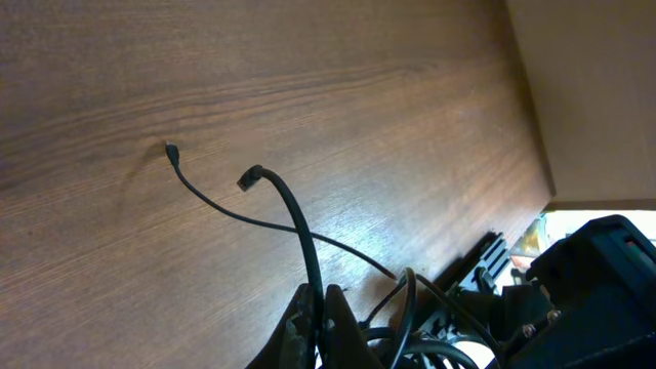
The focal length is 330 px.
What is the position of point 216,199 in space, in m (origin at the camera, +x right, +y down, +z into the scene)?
(-0.106, 0.014, 0.315)

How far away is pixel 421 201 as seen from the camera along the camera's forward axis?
0.505 metres

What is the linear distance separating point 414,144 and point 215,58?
308 mm

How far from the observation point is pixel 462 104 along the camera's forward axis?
0.607 meters

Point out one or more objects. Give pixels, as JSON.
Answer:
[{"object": "small plug", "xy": [249, 179]}]

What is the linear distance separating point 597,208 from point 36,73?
1.040m

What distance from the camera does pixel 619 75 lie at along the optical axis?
68.6 cm

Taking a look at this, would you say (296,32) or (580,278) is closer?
(580,278)

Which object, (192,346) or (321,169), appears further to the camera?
(321,169)

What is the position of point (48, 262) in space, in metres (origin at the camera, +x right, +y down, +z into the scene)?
(-0.202, 0.056, 0.237)

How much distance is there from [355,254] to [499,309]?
0.192 metres

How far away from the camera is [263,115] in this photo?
0.355m

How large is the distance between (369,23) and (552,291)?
420 millimetres

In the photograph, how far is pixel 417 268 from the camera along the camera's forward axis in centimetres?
48.3

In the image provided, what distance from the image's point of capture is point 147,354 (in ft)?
0.879

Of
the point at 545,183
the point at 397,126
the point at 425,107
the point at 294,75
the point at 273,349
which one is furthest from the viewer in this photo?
the point at 545,183

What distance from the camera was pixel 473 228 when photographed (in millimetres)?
585

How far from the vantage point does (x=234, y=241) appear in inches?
12.66
